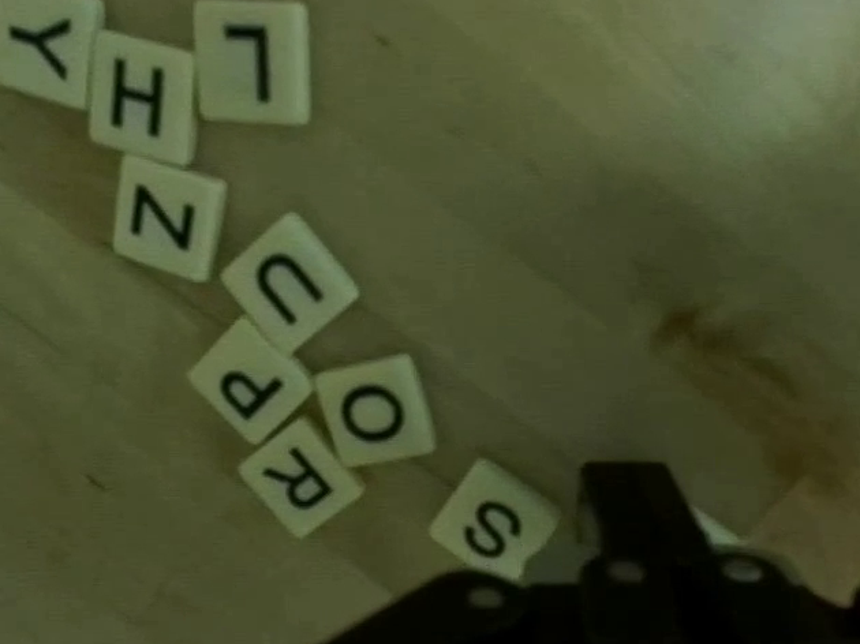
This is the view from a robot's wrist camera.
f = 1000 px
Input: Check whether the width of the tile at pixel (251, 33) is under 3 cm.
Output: yes
